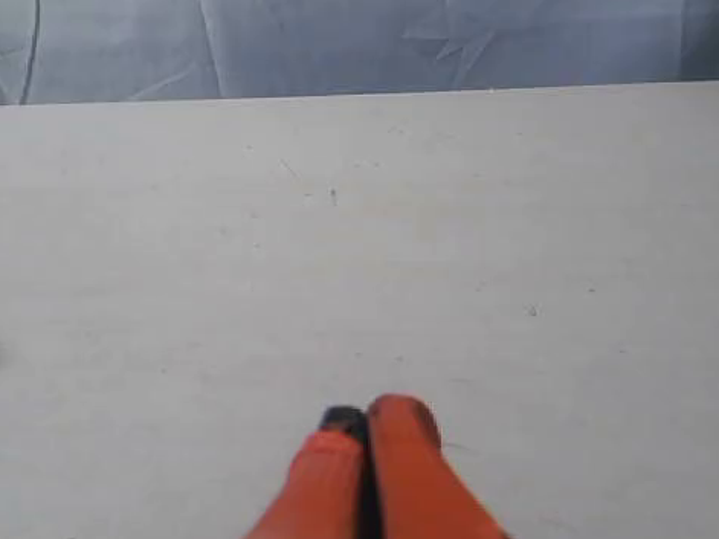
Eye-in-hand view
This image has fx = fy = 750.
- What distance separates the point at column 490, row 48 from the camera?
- 763 millimeters.
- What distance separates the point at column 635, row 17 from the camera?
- 726 millimeters.
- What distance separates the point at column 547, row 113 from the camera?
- 617 millimeters.
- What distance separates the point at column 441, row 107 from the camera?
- 642 millimeters.
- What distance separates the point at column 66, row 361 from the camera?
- 411 millimeters.
